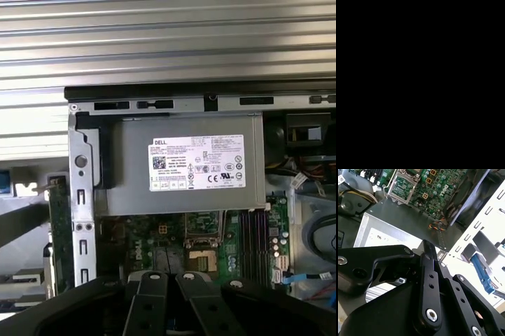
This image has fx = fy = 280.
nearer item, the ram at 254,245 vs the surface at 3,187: surface at 3,187
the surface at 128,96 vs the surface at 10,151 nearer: surface at 128,96
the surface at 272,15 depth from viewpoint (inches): 15.1
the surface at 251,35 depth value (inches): 15.1
